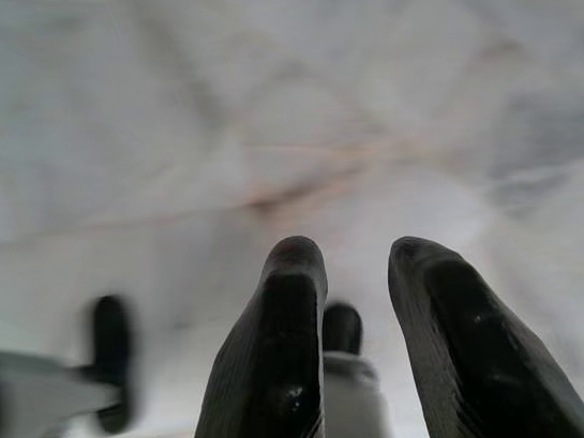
Quick sanity check: the tiled floor at x=397, y=99 more than 41 centimetres out from the camera? Yes or no?

yes

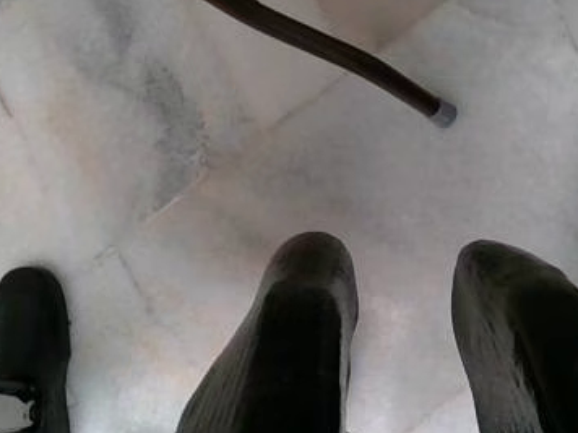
Quick sanity check: pixel x=67, y=33 more than 110 centimetres out from the camera? Yes or no?

no

